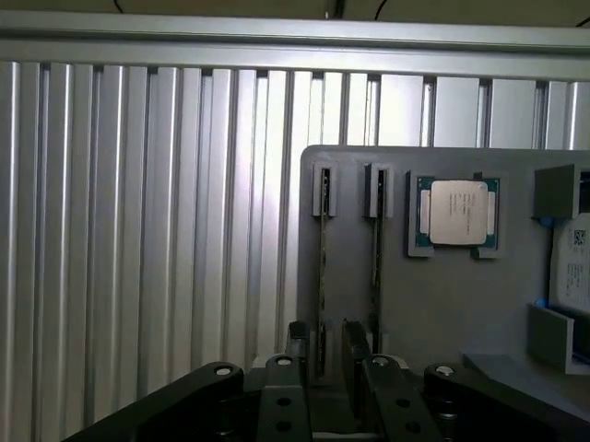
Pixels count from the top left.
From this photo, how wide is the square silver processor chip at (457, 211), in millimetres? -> Something like 37 mm.
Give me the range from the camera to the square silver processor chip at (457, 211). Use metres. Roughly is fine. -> It's 0.24 m away.
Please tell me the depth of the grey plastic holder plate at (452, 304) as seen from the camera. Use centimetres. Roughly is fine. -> About 25 cm from the camera.
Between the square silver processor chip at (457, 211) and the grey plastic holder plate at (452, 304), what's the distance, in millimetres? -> Looks like 66 mm.
